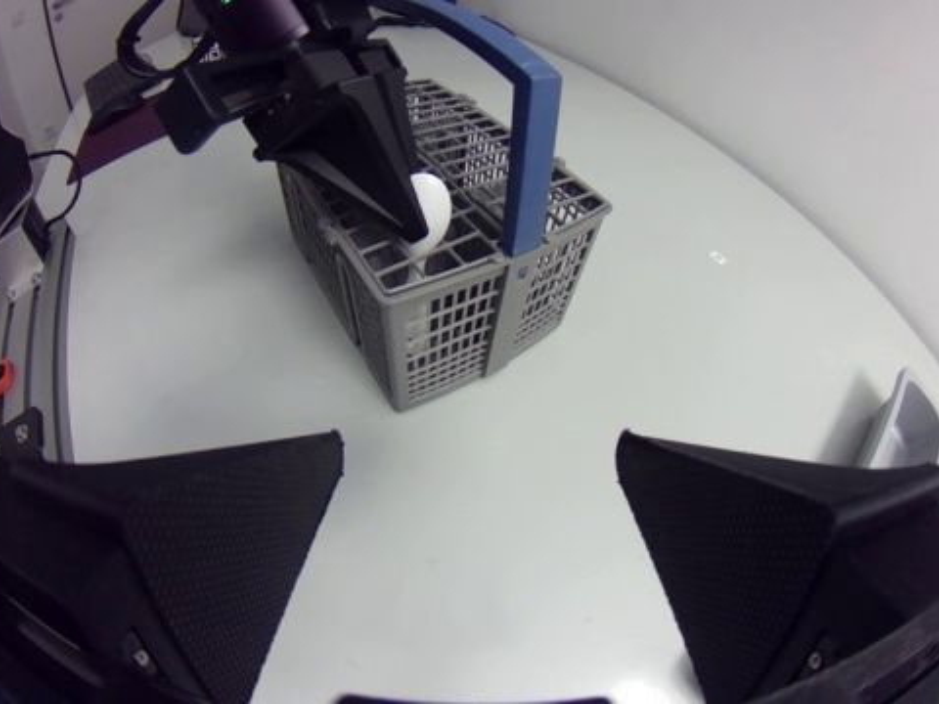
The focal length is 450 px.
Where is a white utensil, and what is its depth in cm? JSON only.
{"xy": [427, 204], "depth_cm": 19.3}
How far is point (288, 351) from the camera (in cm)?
30.3
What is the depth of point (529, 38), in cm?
83.1
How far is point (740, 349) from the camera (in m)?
0.353
